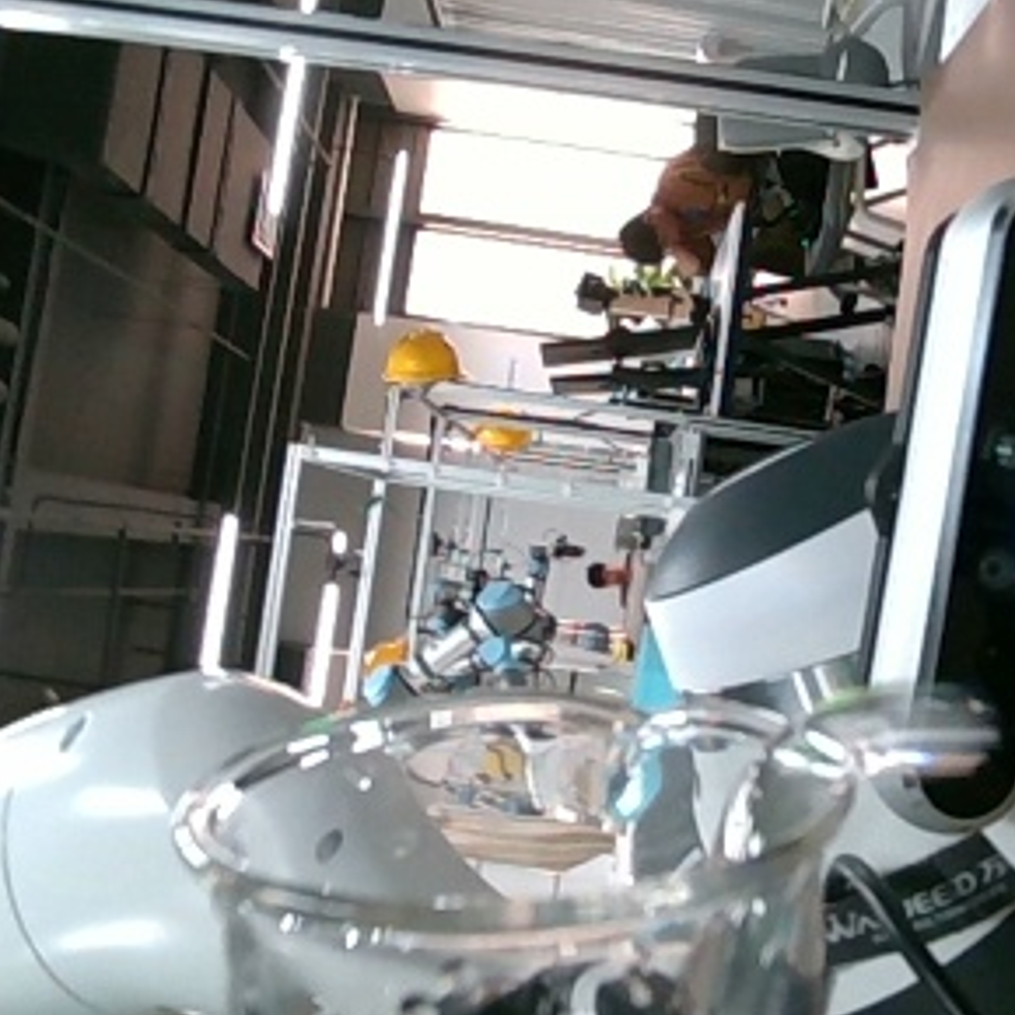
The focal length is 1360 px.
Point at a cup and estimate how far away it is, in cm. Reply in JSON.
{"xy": [523, 918], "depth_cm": 9.2}
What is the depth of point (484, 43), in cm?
134.9
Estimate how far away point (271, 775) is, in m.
0.117
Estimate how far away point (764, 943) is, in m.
0.099
